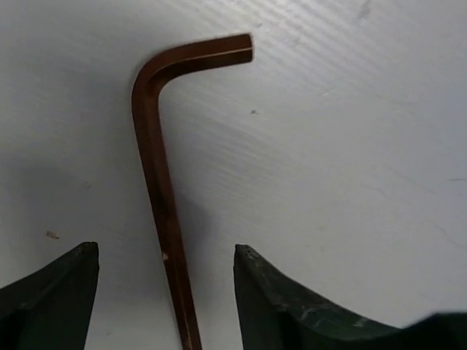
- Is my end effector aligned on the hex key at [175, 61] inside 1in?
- No
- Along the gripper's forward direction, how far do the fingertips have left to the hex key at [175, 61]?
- Still 0.054m.
